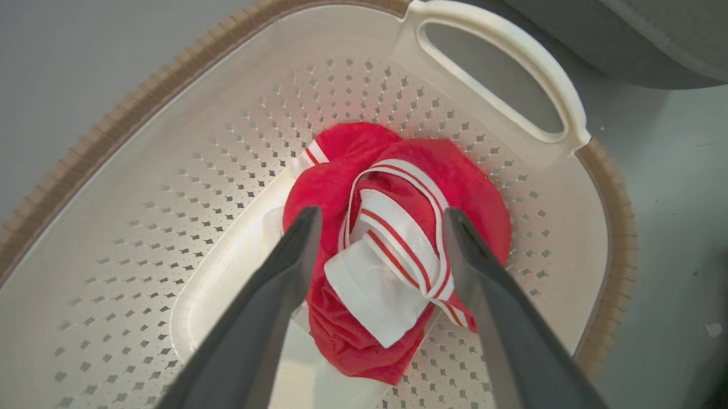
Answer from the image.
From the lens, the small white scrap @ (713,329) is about 306 mm away.
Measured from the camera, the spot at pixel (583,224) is 170 mm away.
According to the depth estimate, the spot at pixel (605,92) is 339 mm from the camera.
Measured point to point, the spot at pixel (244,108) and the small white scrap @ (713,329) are 511 mm apart.
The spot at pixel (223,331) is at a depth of 64 mm.
